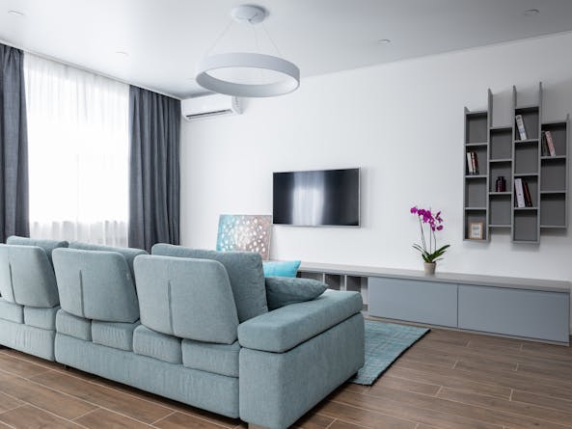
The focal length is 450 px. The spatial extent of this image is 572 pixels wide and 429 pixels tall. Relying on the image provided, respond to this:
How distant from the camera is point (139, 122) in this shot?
5.71 m

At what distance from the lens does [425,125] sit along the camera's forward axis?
4.58m

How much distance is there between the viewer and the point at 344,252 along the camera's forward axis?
5026 millimetres

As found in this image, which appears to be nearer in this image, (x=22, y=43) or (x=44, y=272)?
(x=44, y=272)

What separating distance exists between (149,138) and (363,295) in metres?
3.36

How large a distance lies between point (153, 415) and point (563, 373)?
2623 mm

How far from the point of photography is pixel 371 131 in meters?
4.88

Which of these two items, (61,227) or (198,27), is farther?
(61,227)

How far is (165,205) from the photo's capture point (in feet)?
19.9

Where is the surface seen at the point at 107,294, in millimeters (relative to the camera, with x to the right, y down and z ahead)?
(-1039, 466, 2582)

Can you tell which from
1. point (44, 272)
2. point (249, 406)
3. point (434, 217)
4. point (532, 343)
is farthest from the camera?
point (434, 217)

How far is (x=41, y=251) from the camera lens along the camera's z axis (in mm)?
2899

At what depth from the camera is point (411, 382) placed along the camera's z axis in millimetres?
2801

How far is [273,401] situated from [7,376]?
1.88 metres

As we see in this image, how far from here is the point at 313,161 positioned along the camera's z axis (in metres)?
5.25

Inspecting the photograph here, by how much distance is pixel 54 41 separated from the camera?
424 centimetres

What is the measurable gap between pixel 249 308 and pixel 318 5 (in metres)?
2.42

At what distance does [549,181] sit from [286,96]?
116 inches

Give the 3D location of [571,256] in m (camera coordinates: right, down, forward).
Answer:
(2.48, 0.37, 3.93)

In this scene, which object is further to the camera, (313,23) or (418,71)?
(418,71)

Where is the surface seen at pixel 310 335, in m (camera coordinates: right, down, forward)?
(0.12, 0.61, 2.26)

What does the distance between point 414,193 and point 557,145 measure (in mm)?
1308

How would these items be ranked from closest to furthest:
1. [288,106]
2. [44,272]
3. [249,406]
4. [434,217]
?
[249,406], [44,272], [434,217], [288,106]
